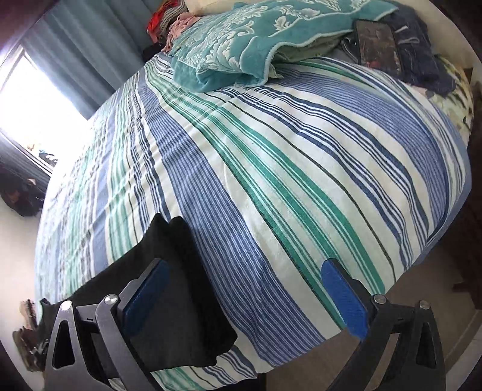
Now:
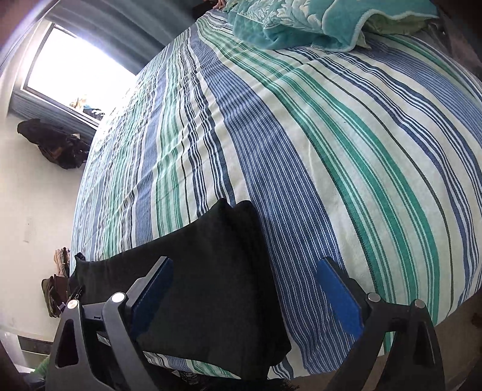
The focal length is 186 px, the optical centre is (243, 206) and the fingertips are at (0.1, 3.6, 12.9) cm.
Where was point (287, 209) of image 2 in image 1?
[210, 218]
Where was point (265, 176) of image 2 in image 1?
[193, 197]
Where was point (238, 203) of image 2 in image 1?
[172, 220]
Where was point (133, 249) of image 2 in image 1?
[92, 279]
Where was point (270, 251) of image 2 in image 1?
[201, 254]
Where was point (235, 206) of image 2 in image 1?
[170, 222]
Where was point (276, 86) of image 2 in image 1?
[202, 124]
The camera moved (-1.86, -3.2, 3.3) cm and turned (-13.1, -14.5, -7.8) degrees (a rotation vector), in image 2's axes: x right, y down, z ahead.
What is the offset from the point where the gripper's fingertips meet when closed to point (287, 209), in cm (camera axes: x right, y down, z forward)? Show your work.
Match in image 1: (210, 218)
Lens distortion: small
With the camera's turn undone = (210, 218) rotated by (13.1, 14.5, 7.8) degrees = (259, 174)
Parallax in y = 174 - 209 = -35 px
Pixels from centre = 174 - 206 = -32 px
Depth = (focal length * move down - pixels from centre * move ahead) / parallax = (186 * (-3.2) - (-32) * 3.3) / (-35) = (-595.2 - (-105.6)) / (-35) = -489.6 / (-35) = 14.0 cm
Right of the camera = (x - centre x) * depth / focal length = (287 - 243) * 14.0 / 186 = 3.3 cm
Down from the camera = (y - centre y) * depth / focal length = (209 - 206) * 14.0 / 186 = 0.2 cm
Offset = (right, down, depth) - fingertips = (3.3, 0.2, 14.0) - (0.1, 3.6, 12.9) = (3.2, -3.4, 1.1) cm
Between the fingers? no
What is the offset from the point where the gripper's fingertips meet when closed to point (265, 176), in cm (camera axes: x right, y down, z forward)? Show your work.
Match in image 1: (193, 197)
Lens distortion: small
With the camera's turn undone = (193, 197) rotated by (13.1, 14.5, 7.8) degrees = (245, 150)
Parallax in y = 150 - 176 = -26 px
Pixels from centre = 150 - 206 = -56 px
Depth = (focal length * move down - pixels from centre * move ahead) / parallax = (186 * (-3.2) - (-56) * 3.3) / (-26) = (-595.2 - (-184.8)) / (-26) = -410.4 / (-26) = 15.8 cm
Right of the camera = (x - centre x) * depth / focal length = (265 - 243) * 15.8 / 186 = 1.9 cm
Down from the camera = (y - centre y) * depth / focal length = (176 - 206) * 15.8 / 186 = -2.5 cm
Offset = (right, down, depth) - fingertips = (1.9, -2.5, 15.8) - (0.1, 3.6, 12.9) = (1.8, -6.1, 2.9) cm
Between the fingers? no
